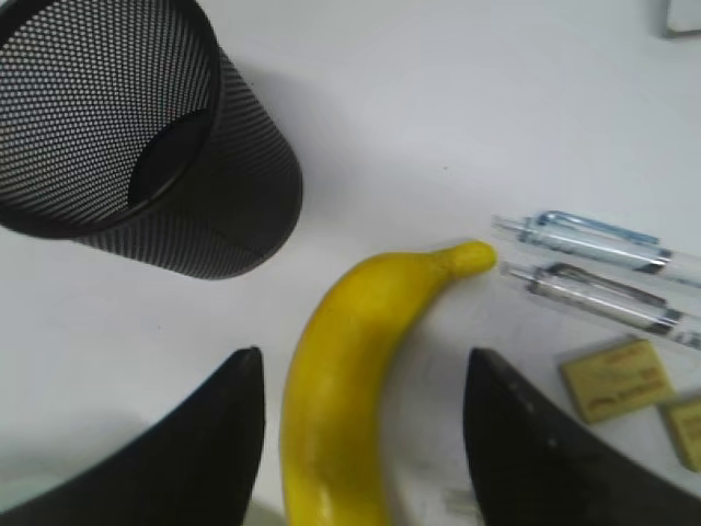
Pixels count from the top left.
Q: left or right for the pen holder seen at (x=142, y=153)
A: Confirmed: left.
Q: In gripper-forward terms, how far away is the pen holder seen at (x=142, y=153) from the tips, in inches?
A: 5.5in in the pointing direction.
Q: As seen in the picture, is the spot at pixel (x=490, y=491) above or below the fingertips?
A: In the picture, the spot at pixel (x=490, y=491) is below the fingertips.
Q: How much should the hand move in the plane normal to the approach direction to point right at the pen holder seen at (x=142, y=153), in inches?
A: Go 3.8in to the left and 1.1in up.
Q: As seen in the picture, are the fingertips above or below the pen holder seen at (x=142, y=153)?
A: The fingertips appear below the pen holder seen at (x=142, y=153) in the picture.
